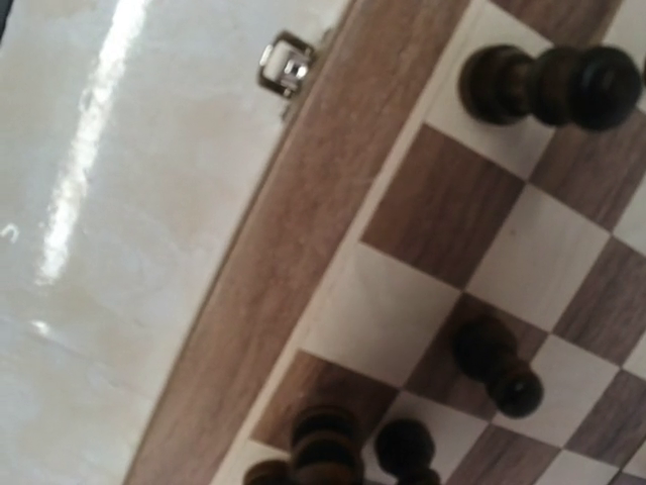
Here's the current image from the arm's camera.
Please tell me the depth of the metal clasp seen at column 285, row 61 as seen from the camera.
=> about 114 mm
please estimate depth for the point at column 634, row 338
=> about 133 mm
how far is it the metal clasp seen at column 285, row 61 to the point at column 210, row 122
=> about 28 mm
